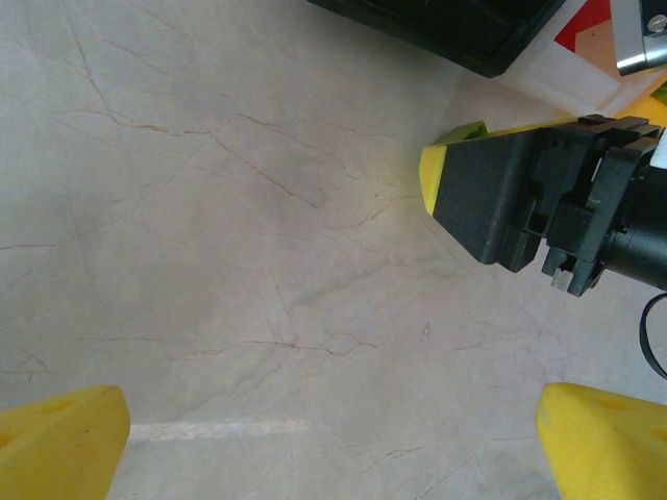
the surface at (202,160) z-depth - 16.7 centimetres
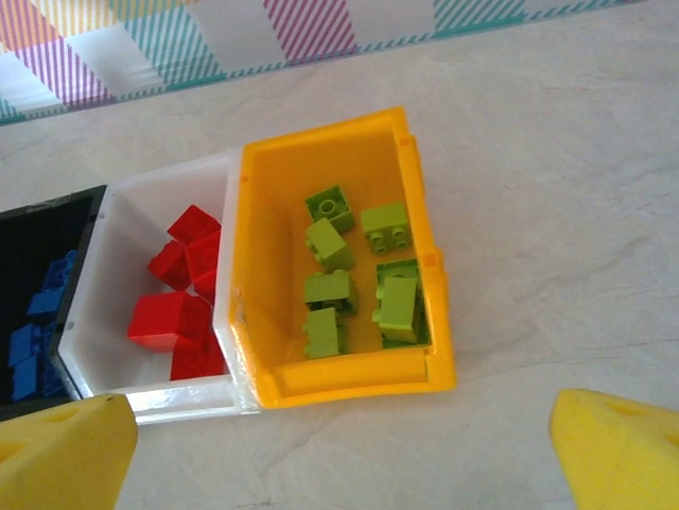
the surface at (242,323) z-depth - 23.6 centimetres
